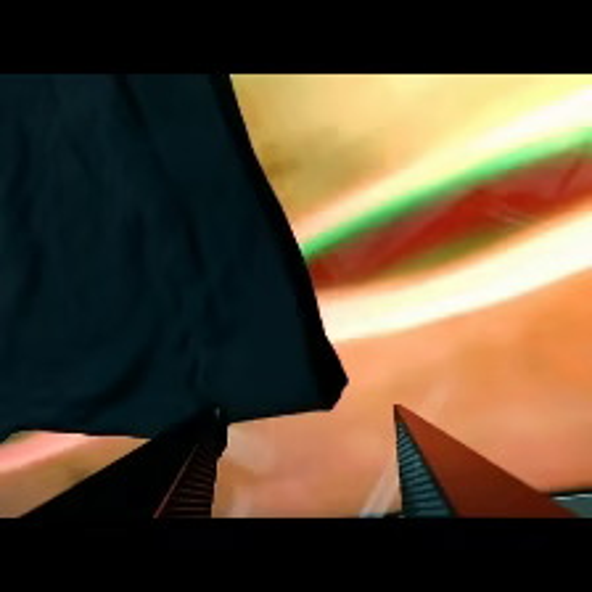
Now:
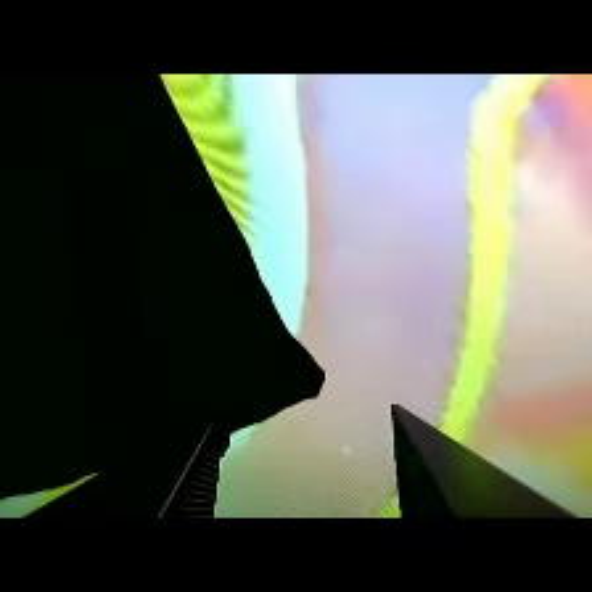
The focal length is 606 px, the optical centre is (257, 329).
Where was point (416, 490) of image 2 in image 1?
on the gripper
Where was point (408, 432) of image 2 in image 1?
on the gripper
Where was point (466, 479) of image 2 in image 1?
on the gripper
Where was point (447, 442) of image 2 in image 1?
on the gripper
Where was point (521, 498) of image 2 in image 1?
on the gripper
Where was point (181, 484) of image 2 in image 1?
on the gripper
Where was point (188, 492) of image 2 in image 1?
on the gripper
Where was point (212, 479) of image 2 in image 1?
on the gripper
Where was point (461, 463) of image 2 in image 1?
on the gripper
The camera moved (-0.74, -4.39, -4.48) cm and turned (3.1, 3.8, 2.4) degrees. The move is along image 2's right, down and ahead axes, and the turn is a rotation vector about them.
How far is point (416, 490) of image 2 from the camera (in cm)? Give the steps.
In image 1: it moves with the camera, so can't triangulate
Estimated depth ≈ 14.1 cm
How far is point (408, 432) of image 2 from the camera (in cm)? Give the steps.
In image 1: it moves with the camera, so can't triangulate
Estimated depth ≈ 14.6 cm
